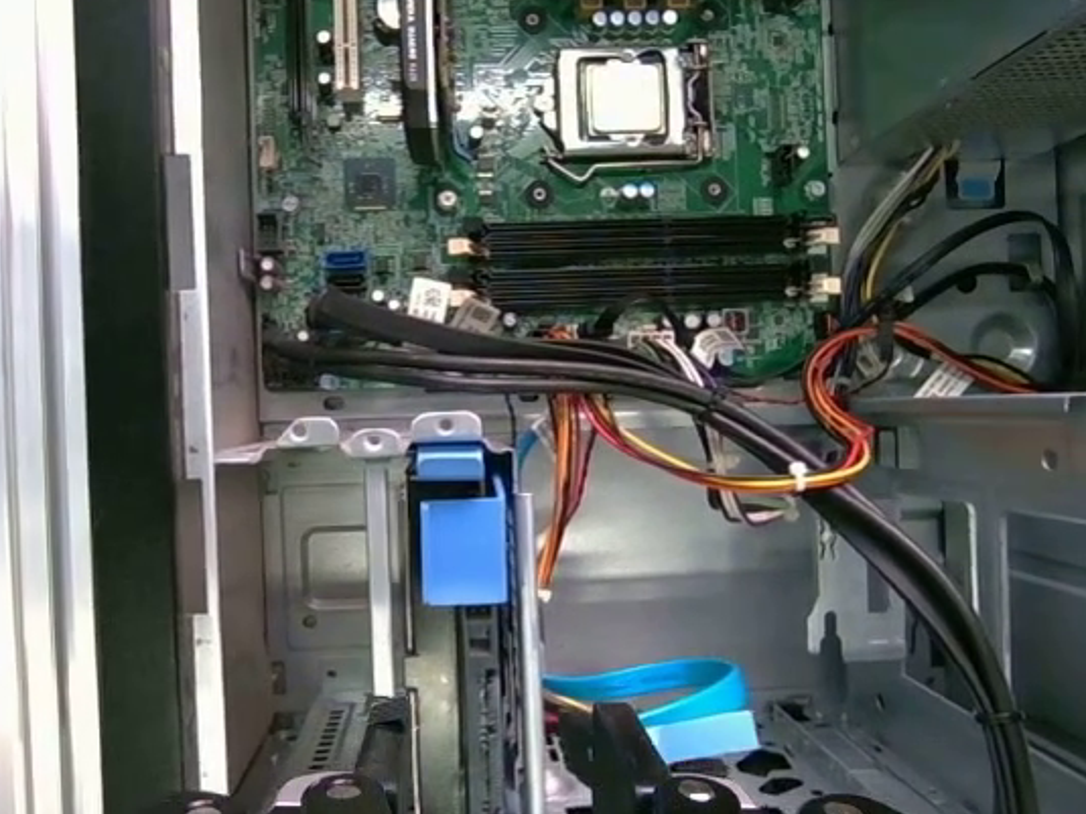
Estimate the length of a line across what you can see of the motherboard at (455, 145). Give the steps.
Actual size ~ 24.2 cm
Edges: (254, 145), (825, 145)
Apparent size = 825 - 254 = 571 px
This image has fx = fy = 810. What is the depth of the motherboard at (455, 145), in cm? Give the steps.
Distance = focal length * actual size / apparent size = 810 * 24.2 / 571 = 34.3 cm
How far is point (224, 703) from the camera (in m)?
0.191
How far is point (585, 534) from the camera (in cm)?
35.5
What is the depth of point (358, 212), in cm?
33.7
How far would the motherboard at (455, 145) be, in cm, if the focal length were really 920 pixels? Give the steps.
Distance = focal length * actual size / apparent size = 920 * 24.2 / 571 = 39.0 cm
